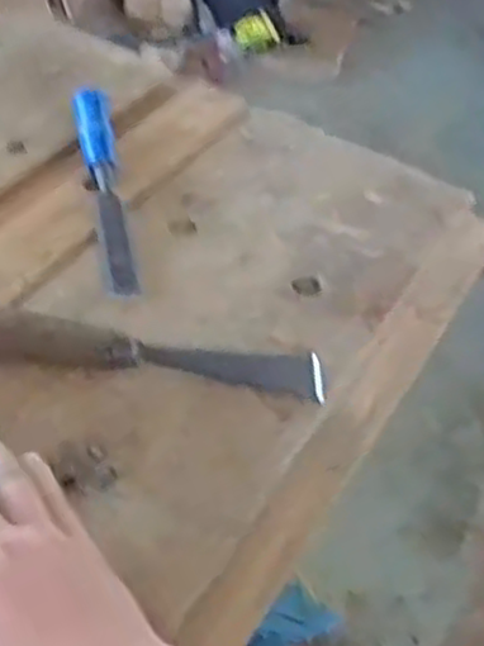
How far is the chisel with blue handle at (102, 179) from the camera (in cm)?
66.5
